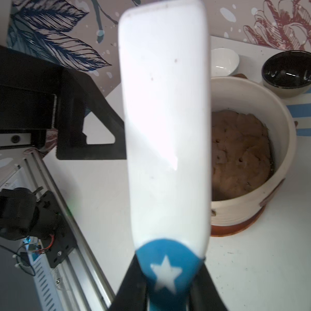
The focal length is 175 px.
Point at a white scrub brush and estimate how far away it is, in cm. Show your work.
Position in the image: (164, 121)
Endpoints: (126, 157), (210, 154)
Span in pixels = √((210 − 126)² + (157 − 154)²) = 84 px
Actual span ≈ 3.4 cm
Depth = focal length × actual span ÷ span in pixels = 175 × 3.4 ÷ 84 = 7.1 cm
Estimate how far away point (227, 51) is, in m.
0.476
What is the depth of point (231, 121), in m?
0.312
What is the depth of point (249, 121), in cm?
29.7
